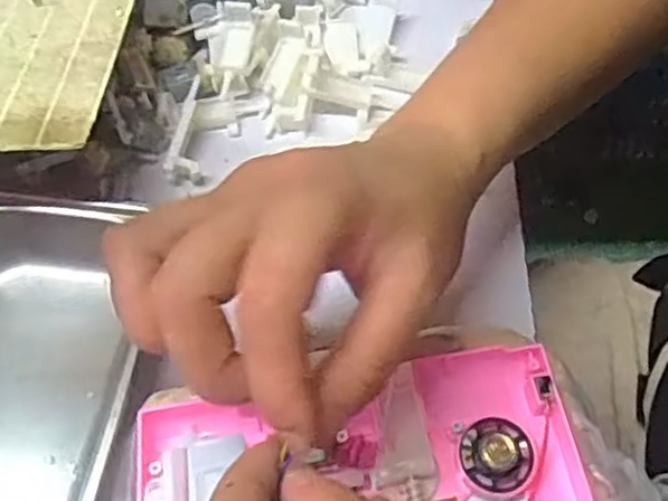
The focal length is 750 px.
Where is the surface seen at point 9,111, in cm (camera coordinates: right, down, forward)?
(-13.8, -6.1, 33.3)

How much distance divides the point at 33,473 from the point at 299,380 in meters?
0.17

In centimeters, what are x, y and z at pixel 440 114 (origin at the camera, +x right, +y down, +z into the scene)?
(4.3, -5.4, 29.2)

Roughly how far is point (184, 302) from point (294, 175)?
0.05 m

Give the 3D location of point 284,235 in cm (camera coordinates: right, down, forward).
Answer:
(-1.3, -0.5, 21.2)

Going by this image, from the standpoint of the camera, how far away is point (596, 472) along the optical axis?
286 mm

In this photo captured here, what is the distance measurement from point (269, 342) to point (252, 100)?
25.0cm

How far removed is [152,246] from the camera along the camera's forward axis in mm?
239

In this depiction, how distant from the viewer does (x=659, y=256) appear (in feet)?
1.49

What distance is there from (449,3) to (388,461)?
0.30 metres

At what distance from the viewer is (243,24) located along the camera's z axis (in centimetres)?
42.8

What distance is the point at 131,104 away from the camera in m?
0.40

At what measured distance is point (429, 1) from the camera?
1.555ft

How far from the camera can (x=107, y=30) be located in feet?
1.20

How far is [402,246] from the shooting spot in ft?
0.78

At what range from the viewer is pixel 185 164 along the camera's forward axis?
39.8cm

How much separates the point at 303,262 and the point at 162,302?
0.04 meters

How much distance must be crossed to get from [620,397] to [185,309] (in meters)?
0.28
